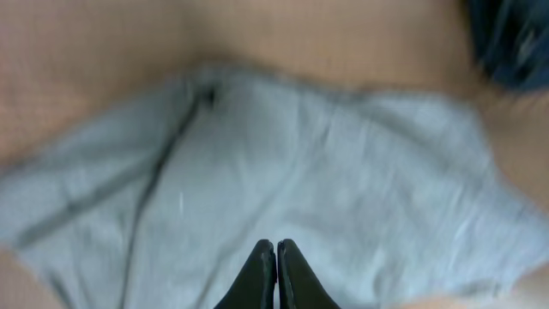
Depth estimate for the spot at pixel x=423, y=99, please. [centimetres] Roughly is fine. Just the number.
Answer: 33
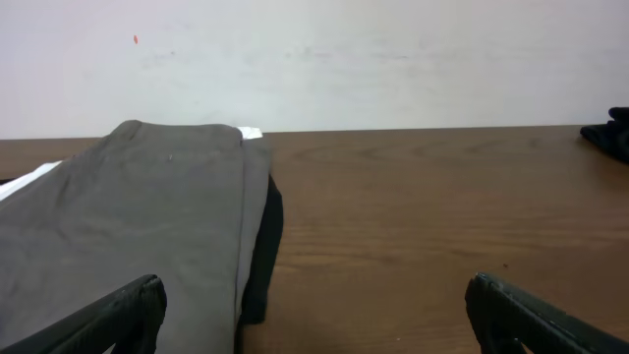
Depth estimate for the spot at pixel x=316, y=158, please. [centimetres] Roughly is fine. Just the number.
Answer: 53
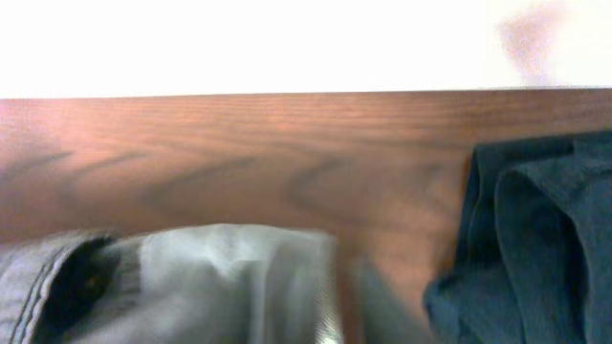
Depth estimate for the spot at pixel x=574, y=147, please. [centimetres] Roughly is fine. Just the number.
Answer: 19
